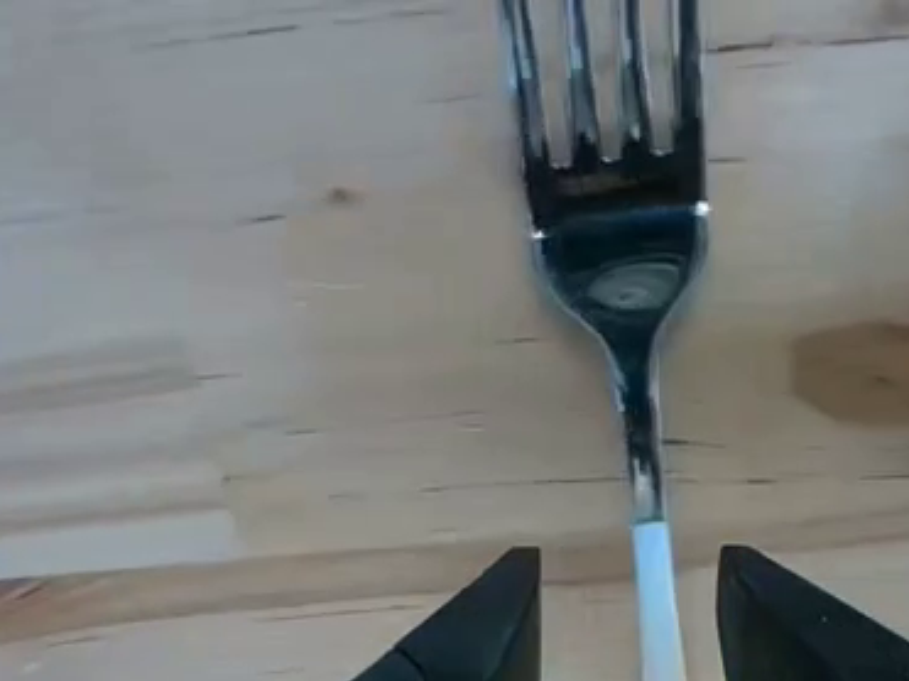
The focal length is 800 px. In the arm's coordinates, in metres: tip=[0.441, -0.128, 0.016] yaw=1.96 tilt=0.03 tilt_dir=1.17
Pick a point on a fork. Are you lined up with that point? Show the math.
Fork: at (633, 466)
Where the gripper would land: (625, 508)
Gap right in the picture ≈ 0.001 m
Gap up in the picture ≈ 0.007 m
Picture right, in the arm's axes = (cos(yaw), sin(yaw)) = (cos(1.96), sin(1.96)) = (-0.379, 0.925)
Picture up, in the arm's axes = (-sin(yaw), cos(yaw)) = (-0.925, -0.379)
Move = gap right × picture right + gap up × picture up = 0.001 × (-0.379, 0.925) + 0.007 × (-0.925, -0.379) = (-0.007, -0.002) m
New position = tip + move = (0.441, -0.128) + (-0.007, -0.002) = (0.434, -0.130) m
Distance to move = √((-0.007)² + (-0.002)²) = 0.007 m
Lined up (within 0.02 m)? 0.007 < 0.02, so yes
